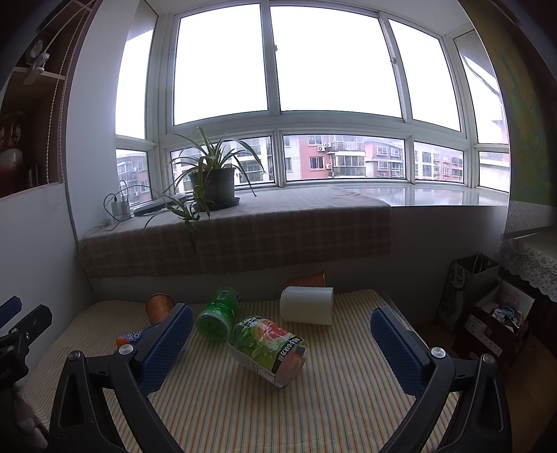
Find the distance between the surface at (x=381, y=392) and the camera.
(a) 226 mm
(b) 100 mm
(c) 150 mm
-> a
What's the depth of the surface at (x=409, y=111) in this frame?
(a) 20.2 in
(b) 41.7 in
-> b
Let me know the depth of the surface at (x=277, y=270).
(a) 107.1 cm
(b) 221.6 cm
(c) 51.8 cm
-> c
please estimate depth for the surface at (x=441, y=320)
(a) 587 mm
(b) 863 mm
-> a
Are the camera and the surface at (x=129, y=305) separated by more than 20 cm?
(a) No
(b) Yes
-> b
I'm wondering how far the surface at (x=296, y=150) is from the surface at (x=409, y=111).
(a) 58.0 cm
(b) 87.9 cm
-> b
